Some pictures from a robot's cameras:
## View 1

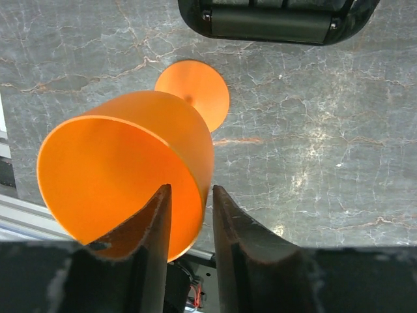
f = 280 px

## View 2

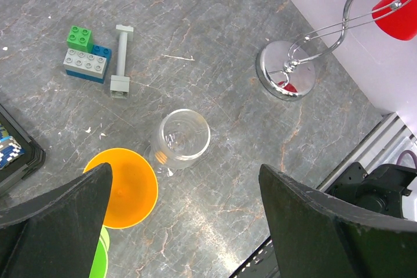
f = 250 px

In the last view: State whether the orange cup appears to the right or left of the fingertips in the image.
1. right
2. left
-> 2. left
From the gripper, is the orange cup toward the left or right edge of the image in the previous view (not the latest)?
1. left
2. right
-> 1. left
